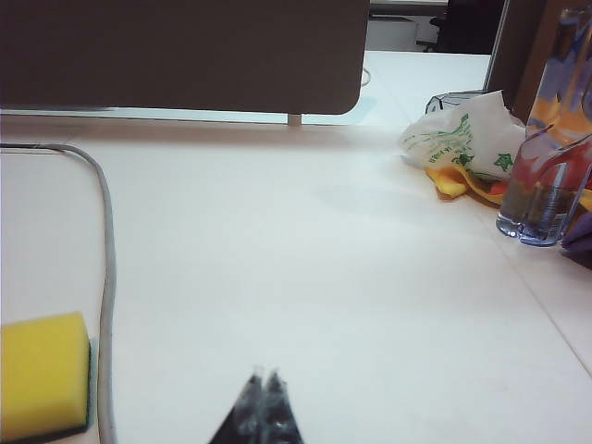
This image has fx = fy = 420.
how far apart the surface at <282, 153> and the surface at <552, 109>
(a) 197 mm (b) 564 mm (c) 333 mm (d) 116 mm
c
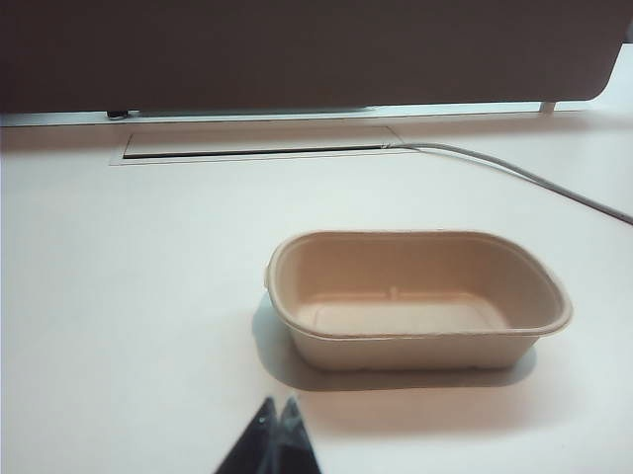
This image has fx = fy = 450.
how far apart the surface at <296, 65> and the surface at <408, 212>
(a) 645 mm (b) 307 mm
b
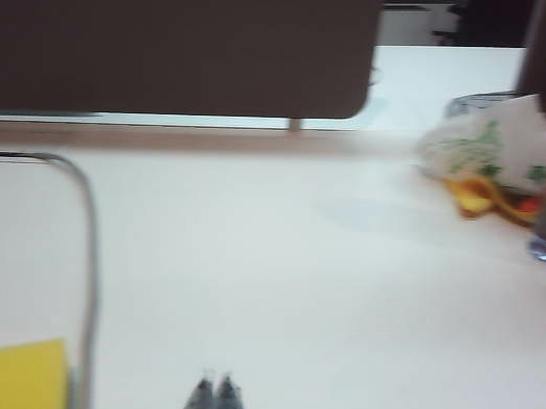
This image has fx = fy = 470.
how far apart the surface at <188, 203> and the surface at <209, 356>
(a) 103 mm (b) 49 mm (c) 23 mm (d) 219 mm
d
